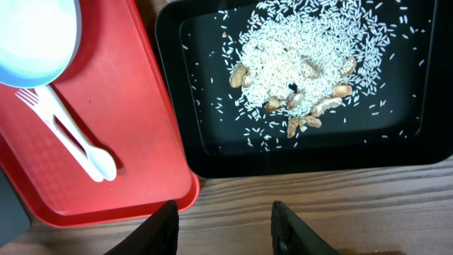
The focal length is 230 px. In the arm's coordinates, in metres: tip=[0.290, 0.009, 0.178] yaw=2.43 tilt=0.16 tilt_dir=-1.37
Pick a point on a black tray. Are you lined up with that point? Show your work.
Black tray: at (333, 149)
Going straight down, the gripper lands at: (245, 106)
Offset right in the image ≈ 0.104 m
Offset up in the image ≈ -0.047 m
Image right, in the arm's axes = (cos(yaw), sin(yaw)) = (cos(2.43), sin(2.43)) = (-0.757, 0.653)
Image up, in the arm's axes = (-sin(yaw), cos(yaw)) = (-0.653, -0.757)
Move = offset right × image right + offset up × image up = 0.104 × (-0.757, 0.653) + (-0.047) × (-0.653, -0.757) = (-0.048, 0.103) m
Target = tip + move = (0.290, 0.009) + (-0.048, 0.103) = (0.242, 0.112) m
Distance to move = √((-0.048)² + 0.103²) = 0.114 m
Lined up (within 0.02 m)? 0.114 ≥ 0.02, so no
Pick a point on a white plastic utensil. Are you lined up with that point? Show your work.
White plastic utensil: at (100, 158)
Going straight down, the gripper lands at: (245, 106)
Offset right in the image ≈ -0.197 m
Offset up in the image ≈ -0.080 m
Image right, in the arm's axes = (cos(yaw), sin(yaw)) = (cos(2.43), sin(2.43)) = (-0.757, 0.653)
Image up, in the arm's axes = (-sin(yaw), cos(yaw)) = (-0.653, -0.757)
Move = offset right × image right + offset up × image up = -0.197 × (-0.757, 0.653) + (-0.080) × (-0.653, -0.757) = (0.201, -0.068) m
Target = tip + move = (0.290, 0.009) + (0.201, -0.068) = (0.491, -0.059) m
Distance to move = √(0.201² + (-0.068)²) = 0.212 m
Lined up (within 0.02 m)? 0.212 ≥ 0.02, so no
